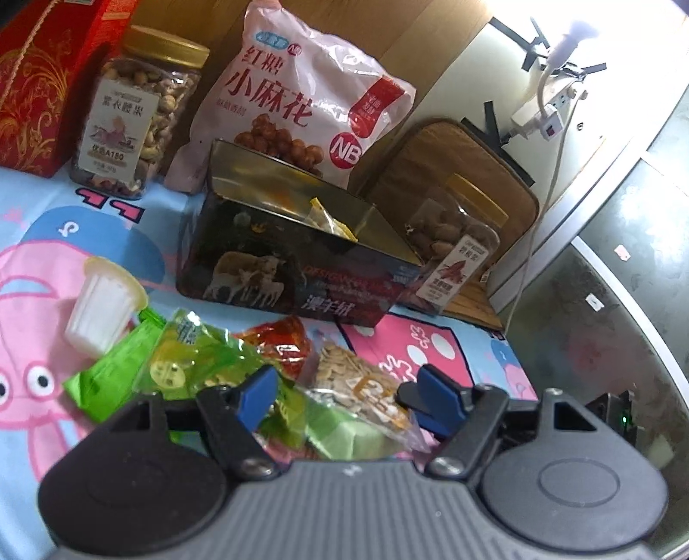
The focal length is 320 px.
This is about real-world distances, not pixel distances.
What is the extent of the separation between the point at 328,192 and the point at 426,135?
18.4 centimetres

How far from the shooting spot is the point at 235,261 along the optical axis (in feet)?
0.669

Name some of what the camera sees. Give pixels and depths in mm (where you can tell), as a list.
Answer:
- red gift bag (38, 86)
- pink snack bag (297, 99): 272 mm
- open black tin (293, 275): 233 mm
- nut jar (138, 112): 186 mm
- white jelly cup (103, 306): 128 mm
- seed packet (357, 383)

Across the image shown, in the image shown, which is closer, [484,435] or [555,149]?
[484,435]

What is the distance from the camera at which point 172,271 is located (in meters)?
0.217

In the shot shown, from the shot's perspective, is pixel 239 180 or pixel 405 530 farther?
pixel 239 180

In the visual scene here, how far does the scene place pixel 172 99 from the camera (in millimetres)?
200

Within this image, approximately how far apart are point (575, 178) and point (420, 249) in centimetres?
47.3

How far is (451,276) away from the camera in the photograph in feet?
1.246

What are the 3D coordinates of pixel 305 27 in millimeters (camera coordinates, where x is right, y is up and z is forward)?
(-49, 284, 247)

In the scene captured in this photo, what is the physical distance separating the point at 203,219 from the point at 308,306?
11.6 centimetres

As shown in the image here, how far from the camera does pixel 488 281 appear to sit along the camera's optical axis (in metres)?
0.674

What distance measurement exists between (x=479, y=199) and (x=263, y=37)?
0.291m

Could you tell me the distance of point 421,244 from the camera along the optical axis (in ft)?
1.236

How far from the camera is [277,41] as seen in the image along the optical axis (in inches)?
9.26

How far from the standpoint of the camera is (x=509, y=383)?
42.8cm

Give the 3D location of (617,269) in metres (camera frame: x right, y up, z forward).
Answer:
(0.505, 0.050, 0.455)

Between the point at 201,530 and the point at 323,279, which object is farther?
the point at 323,279
